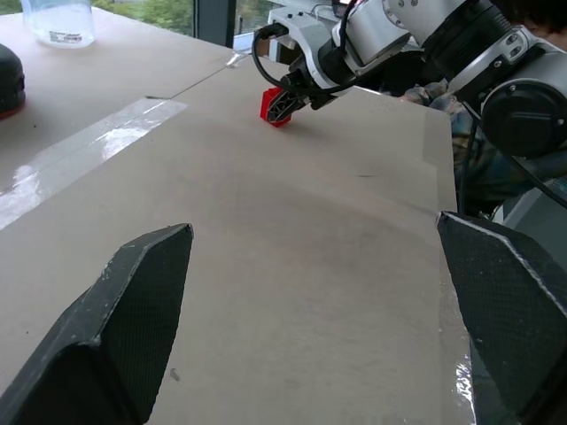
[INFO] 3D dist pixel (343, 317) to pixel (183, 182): 19.2 cm.
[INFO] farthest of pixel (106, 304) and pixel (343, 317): Pixel (343, 317).
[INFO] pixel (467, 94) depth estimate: 28.7 cm.
